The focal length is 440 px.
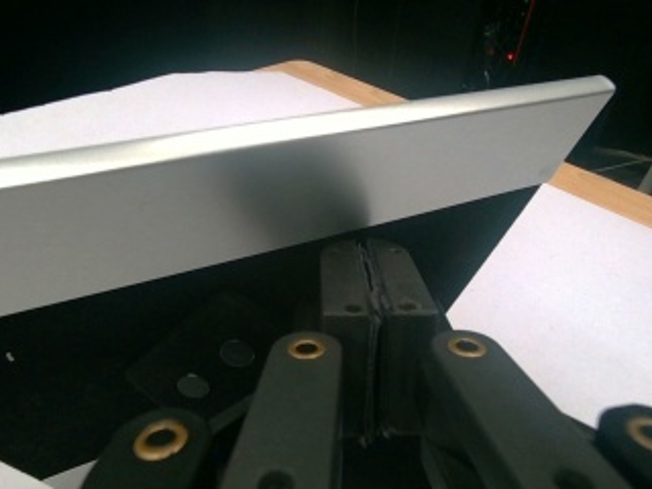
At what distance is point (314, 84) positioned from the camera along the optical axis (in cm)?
52.2

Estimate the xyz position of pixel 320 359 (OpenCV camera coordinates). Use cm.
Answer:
(-0.1, 1.7, 6.5)

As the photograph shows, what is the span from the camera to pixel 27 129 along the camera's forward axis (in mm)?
374

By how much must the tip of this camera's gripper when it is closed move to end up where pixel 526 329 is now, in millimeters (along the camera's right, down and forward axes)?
(103, 40, 132)

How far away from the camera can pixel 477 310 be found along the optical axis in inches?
9.94

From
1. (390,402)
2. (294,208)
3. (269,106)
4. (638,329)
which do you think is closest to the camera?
(390,402)

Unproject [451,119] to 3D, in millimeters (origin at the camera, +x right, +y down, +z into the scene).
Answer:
(29, -29, 102)

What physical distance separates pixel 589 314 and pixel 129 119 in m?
0.395

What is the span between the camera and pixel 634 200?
384 millimetres

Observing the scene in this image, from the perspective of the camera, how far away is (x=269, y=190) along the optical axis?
9.9 centimetres

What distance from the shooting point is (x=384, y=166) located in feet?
0.351

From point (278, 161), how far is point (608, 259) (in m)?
0.284

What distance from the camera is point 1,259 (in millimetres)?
82

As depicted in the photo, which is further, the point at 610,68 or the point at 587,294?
the point at 610,68

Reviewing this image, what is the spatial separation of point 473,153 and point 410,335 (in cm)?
6.1

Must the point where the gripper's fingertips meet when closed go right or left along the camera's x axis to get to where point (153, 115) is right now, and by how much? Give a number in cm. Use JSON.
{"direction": "left", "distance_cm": 17.0}

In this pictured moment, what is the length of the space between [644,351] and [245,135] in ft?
0.832

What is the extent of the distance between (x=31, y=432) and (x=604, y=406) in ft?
0.783

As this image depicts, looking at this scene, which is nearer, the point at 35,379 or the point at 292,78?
the point at 35,379

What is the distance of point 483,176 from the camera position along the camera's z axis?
0.126 metres

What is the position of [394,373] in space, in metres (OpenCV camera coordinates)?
(0.012, 0.023, 0.079)

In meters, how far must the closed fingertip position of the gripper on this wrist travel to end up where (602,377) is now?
0.182

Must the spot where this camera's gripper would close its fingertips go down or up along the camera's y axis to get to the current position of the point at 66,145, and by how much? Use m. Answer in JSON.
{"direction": "up", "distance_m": 0.088}

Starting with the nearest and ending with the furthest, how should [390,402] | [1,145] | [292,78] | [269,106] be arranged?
[390,402] < [1,145] < [269,106] < [292,78]

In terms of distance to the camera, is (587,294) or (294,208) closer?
(294,208)

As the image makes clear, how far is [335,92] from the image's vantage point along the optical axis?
0.505 metres

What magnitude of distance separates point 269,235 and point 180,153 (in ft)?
0.117
